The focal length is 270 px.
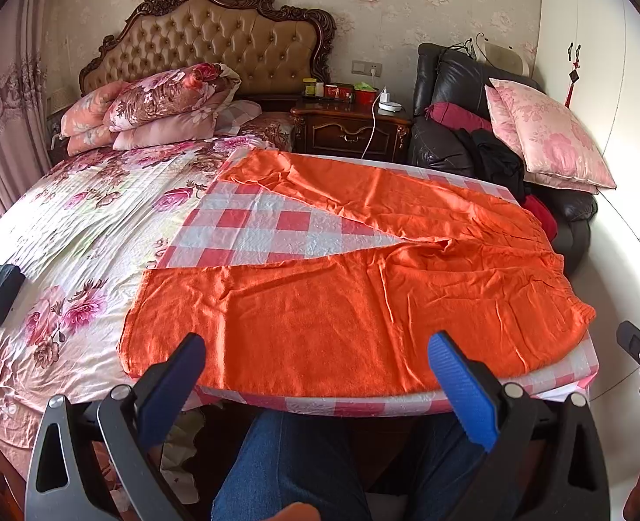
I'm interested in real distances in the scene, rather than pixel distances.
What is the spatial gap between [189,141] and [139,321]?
114.2 cm

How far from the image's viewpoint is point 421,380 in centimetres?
29.4

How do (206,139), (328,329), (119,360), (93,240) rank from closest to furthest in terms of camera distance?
(328,329) → (119,360) → (93,240) → (206,139)

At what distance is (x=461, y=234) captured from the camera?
48.5cm

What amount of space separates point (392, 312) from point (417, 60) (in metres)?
1.59

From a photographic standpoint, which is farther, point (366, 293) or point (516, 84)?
point (516, 84)

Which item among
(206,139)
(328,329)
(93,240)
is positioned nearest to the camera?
(328,329)

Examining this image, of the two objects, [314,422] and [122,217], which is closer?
[314,422]

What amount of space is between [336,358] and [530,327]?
32.0cm

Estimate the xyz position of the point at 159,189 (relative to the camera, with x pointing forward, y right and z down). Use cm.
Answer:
(84.4, -58.6, -26.0)

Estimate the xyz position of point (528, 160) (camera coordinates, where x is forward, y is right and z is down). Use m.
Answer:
(0.729, 0.768, -0.370)

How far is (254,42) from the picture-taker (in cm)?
119.0

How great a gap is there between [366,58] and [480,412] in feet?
5.72

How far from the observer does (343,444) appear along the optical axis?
1.130 feet

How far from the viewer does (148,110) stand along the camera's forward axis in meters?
0.99

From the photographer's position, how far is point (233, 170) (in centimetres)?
66.0

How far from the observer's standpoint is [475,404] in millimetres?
71

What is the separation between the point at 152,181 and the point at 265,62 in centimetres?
100.5

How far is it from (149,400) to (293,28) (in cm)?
172.5

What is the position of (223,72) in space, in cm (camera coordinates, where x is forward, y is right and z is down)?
(113.1, -51.6, -100.1)

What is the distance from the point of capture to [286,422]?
34.4 cm

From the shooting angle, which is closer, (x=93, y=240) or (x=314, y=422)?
(x=314, y=422)

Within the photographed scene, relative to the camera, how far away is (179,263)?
43.6 cm
